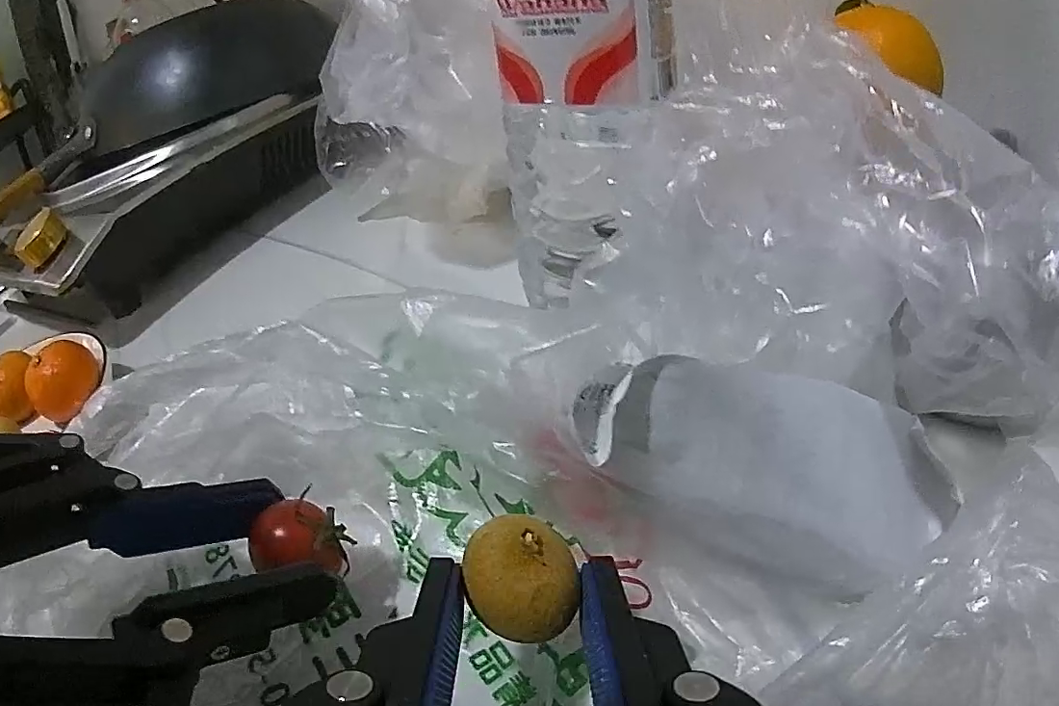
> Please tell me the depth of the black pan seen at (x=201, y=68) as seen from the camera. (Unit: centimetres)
36.9
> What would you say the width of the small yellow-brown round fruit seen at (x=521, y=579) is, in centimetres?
2.3
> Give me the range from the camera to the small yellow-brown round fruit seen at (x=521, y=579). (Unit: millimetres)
110
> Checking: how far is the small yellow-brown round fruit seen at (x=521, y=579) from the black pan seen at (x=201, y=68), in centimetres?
48.2
